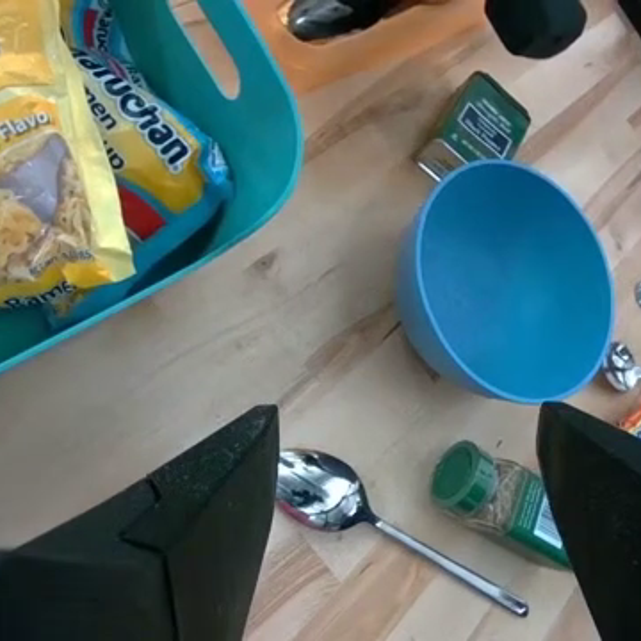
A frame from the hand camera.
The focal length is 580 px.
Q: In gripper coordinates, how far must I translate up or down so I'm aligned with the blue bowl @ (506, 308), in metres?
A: 0.073 down
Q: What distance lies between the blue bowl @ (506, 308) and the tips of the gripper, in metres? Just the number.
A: 0.315
